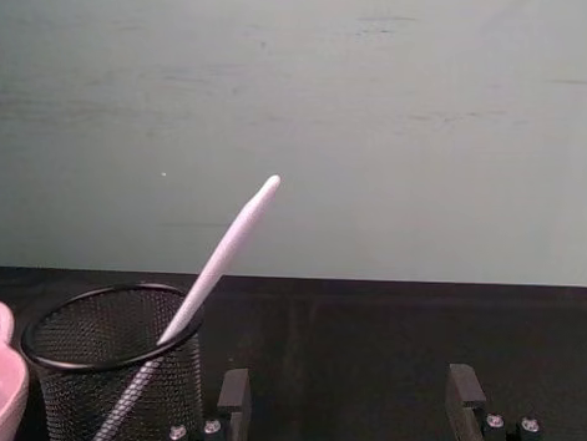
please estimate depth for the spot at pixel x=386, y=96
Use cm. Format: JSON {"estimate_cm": 76.8}
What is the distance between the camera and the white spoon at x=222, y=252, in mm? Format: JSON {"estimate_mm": 242}
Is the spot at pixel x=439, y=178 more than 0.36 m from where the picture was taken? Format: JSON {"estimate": true}
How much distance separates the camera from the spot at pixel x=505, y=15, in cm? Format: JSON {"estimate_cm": 70.6}
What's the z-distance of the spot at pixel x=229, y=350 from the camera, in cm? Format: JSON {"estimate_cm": 41.7}
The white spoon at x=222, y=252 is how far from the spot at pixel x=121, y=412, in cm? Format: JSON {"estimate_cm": 8.9}
